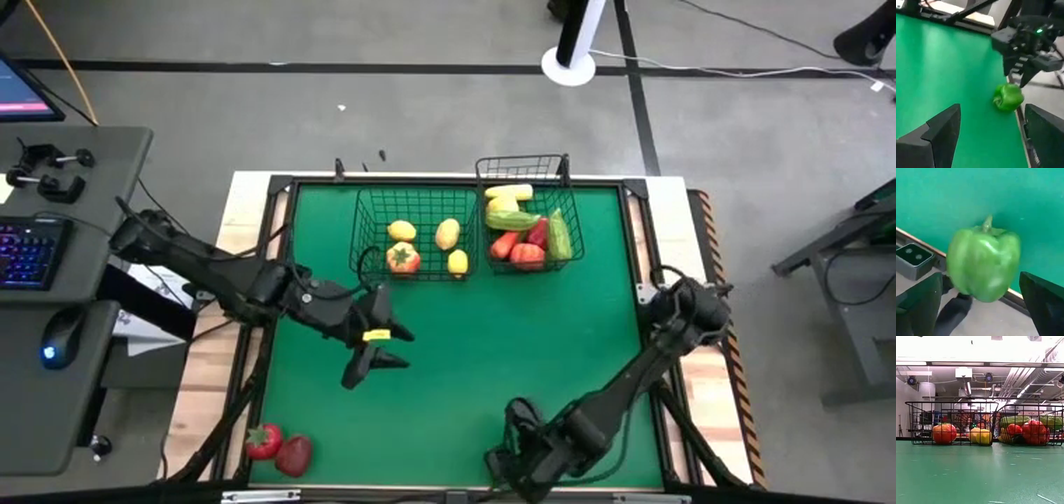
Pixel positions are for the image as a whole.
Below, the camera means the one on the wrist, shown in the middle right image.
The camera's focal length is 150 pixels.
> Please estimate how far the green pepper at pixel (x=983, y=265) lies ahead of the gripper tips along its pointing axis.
~30 mm.
